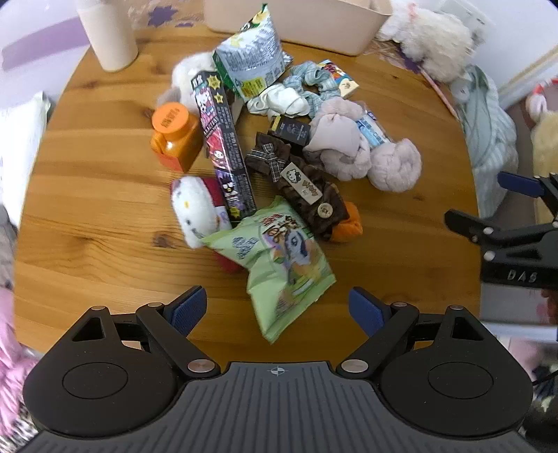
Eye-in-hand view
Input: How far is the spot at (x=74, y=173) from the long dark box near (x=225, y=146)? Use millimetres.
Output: Around 204 mm
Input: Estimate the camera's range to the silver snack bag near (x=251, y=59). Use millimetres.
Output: Around 226 mm
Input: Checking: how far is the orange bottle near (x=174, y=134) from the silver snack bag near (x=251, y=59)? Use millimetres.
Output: Around 114 mm
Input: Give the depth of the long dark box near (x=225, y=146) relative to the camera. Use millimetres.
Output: Around 234 mm
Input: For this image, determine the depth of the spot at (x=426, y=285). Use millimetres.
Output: Around 301 mm
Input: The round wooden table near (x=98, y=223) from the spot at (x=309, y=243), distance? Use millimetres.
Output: Around 238 mm
